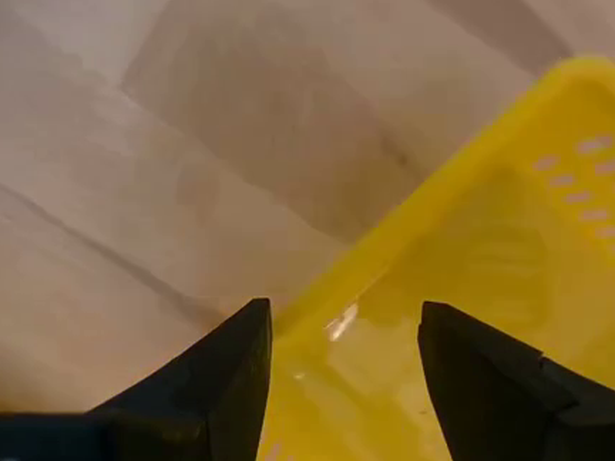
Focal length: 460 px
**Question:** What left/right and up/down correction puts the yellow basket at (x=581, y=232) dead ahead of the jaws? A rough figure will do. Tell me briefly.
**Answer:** It needs 8 centimeters to the right and 0 centimeters up.

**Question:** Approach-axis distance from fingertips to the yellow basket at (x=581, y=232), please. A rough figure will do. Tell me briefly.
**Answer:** About 5 centimeters along the axis.

